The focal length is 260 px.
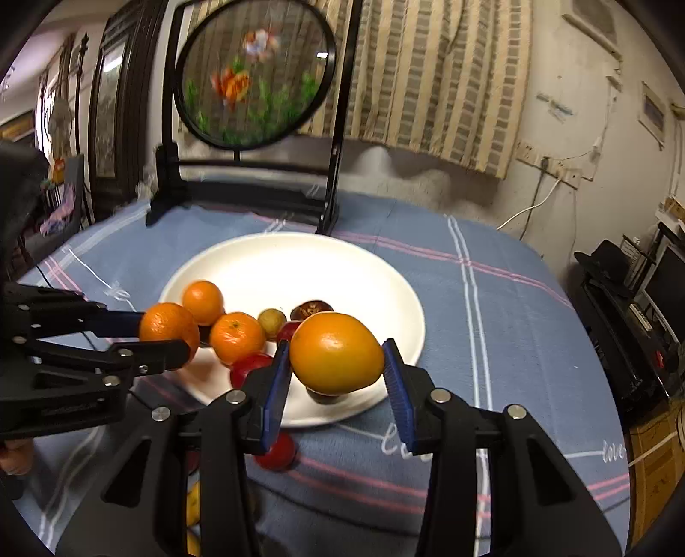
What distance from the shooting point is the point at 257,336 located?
19.6cm

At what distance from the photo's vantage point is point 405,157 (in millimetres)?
911

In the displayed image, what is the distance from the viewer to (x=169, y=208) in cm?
44.2

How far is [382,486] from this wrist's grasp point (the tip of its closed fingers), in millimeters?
109

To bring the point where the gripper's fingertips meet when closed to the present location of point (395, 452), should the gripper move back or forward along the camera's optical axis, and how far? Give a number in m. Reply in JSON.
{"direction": "forward", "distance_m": 0.030}

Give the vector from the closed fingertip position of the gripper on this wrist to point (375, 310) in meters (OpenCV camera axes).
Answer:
(0.037, -0.004, 0.148)

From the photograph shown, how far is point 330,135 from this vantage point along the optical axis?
80.0 centimetres

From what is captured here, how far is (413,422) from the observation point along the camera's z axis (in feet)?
0.220

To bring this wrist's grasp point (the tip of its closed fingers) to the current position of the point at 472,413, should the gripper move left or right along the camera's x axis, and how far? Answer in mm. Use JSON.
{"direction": "right", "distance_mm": 38}

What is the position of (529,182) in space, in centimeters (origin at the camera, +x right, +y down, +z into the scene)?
(75.5, -38.6, 78.8)

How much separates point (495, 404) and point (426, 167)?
923 mm

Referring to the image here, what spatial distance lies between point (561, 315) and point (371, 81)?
2.987 feet

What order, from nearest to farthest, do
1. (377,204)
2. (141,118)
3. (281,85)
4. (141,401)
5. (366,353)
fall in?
(366,353) → (141,401) → (281,85) → (377,204) → (141,118)

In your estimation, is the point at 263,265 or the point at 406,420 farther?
the point at 263,265

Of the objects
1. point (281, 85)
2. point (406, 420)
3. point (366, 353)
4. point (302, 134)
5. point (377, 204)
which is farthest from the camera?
point (302, 134)

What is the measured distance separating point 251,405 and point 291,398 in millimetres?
124

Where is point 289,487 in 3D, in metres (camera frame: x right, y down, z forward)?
(-0.033, 0.139, 0.134)

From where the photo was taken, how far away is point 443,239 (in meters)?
0.423

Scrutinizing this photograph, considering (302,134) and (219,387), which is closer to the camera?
(219,387)

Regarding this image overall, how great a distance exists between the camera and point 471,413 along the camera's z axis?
0.064m

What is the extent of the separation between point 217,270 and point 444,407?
28.5 cm

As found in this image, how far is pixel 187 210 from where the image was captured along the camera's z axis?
44.3 centimetres

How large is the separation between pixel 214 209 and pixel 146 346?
1.357ft

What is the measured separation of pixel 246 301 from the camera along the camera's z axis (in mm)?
270

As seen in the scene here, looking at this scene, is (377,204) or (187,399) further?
(377,204)

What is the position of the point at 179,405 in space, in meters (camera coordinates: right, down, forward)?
(-0.127, 0.100, 0.163)

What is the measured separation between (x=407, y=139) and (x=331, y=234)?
0.614m
